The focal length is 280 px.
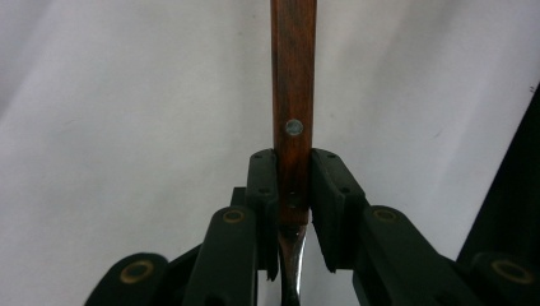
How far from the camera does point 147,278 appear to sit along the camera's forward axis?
0.167ft

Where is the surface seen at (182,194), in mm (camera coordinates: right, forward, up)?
(-38, 121, -18)

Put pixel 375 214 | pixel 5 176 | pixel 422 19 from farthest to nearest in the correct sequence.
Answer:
pixel 422 19
pixel 5 176
pixel 375 214

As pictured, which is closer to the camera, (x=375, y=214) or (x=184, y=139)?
(x=375, y=214)

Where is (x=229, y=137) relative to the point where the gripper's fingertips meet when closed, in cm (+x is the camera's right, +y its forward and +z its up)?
(-2.7, 1.1, 1.5)

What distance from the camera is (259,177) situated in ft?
0.26

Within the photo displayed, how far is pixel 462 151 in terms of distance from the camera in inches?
5.38

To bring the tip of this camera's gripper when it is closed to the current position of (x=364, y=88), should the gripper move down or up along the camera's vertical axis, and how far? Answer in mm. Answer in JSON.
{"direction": "up", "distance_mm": 39}

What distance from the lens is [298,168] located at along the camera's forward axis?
89mm

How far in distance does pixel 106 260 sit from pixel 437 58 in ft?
0.59

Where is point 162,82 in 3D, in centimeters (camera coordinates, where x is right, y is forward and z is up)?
(-4.7, 12.2, 3.2)

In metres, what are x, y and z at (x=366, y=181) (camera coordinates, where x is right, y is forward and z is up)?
(0.046, 0.131, -0.013)

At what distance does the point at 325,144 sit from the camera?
0.424ft

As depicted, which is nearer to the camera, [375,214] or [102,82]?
[375,214]

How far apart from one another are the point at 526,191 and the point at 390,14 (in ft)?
0.37

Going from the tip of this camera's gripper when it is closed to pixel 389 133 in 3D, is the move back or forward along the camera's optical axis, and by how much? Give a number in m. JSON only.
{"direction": "forward", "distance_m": 0.019}

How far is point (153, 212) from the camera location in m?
0.12

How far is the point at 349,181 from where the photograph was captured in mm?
74

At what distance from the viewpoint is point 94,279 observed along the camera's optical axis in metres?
0.12

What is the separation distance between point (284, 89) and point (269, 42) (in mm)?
54

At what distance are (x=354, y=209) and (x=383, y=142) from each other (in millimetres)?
75

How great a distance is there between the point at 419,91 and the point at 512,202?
75 mm

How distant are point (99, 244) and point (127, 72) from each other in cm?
7.5

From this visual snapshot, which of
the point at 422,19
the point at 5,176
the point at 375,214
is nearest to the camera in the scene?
the point at 375,214

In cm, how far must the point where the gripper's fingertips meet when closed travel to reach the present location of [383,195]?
5.0

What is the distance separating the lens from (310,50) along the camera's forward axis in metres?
0.08

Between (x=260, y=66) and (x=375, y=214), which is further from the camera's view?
(x=260, y=66)
